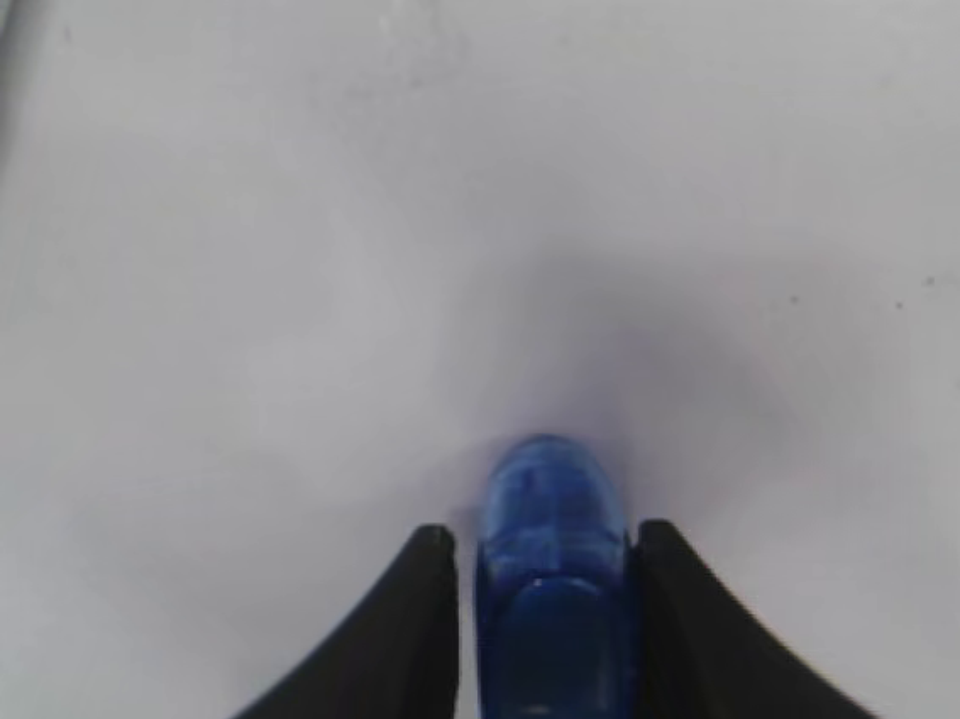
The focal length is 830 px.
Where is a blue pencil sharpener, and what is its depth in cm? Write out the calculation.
Pixel: (546, 628)
Edges: (476, 600), (631, 595)
Apparent size = √((631 - 476)² + (600 - 595)²) = 155 px
Physical size ≈ 1.9 cm
Depth = focal length · physical size / apparent size = 830 · 1.9 / 155 = 10.2 cm
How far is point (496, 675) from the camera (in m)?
0.10
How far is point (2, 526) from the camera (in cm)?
12.7
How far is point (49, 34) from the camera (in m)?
0.11
